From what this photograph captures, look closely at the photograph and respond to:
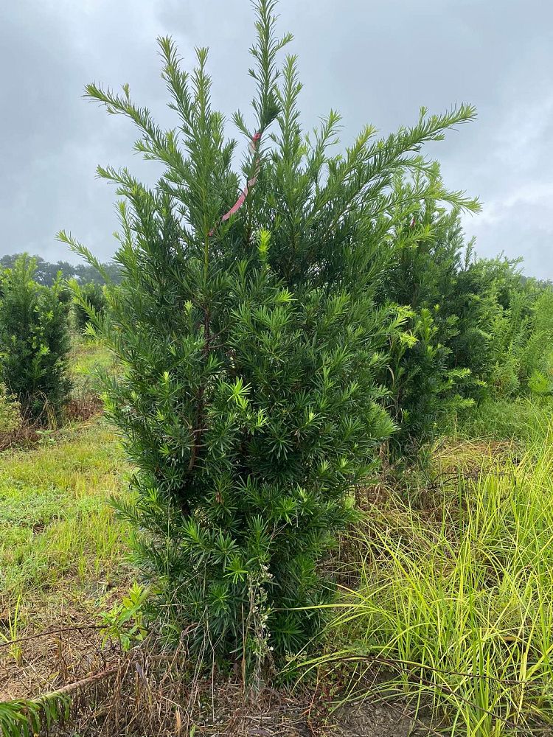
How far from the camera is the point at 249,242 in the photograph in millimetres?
2193

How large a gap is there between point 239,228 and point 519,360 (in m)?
6.44

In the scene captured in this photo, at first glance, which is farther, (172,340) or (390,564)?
(390,564)

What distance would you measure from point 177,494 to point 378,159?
1.83 metres

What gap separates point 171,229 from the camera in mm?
2164

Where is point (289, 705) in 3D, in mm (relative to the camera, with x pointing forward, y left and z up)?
(2092, -57, -1498)

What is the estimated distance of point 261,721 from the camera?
6.43ft

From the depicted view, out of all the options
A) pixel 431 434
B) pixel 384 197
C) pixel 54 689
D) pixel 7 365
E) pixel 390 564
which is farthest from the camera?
pixel 7 365

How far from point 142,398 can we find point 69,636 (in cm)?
134

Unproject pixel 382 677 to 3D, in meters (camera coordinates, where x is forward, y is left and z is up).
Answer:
(2.30, -0.52, -1.51)

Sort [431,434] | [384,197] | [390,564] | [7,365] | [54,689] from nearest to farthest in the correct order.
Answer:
1. [54,689]
2. [384,197]
3. [390,564]
4. [431,434]
5. [7,365]

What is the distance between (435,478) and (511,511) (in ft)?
2.54

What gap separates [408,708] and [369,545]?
3.46 ft

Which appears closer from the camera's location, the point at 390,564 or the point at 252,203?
the point at 252,203

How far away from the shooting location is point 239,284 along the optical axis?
6.45ft

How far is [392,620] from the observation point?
2.31 m

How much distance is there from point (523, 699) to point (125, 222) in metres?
2.79

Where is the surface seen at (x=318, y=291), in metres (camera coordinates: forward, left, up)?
(2.16, -0.19, 0.35)

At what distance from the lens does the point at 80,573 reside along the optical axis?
10.7ft

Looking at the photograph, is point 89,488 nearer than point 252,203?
No

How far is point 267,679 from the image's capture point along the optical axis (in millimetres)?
2133

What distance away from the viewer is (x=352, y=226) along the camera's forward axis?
2291 mm

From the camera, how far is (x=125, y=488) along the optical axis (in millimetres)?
4602
